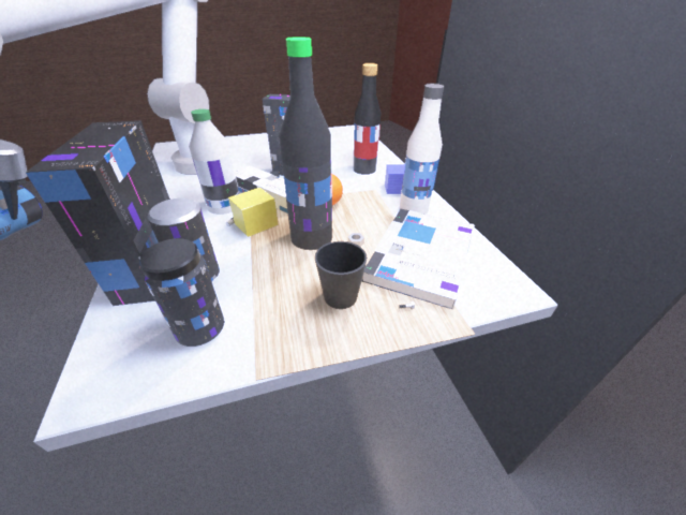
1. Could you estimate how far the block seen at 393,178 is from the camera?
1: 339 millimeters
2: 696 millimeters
2
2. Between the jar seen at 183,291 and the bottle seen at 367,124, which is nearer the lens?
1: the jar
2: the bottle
1
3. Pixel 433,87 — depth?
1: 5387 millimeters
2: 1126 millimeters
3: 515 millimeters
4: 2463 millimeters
3
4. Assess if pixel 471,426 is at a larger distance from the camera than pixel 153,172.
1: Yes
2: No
1
